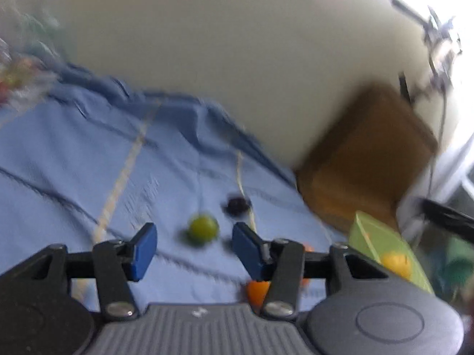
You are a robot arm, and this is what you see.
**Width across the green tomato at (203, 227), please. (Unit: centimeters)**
2.9

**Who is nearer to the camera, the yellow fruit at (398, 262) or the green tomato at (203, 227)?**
green tomato

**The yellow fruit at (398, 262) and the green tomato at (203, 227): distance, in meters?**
0.311

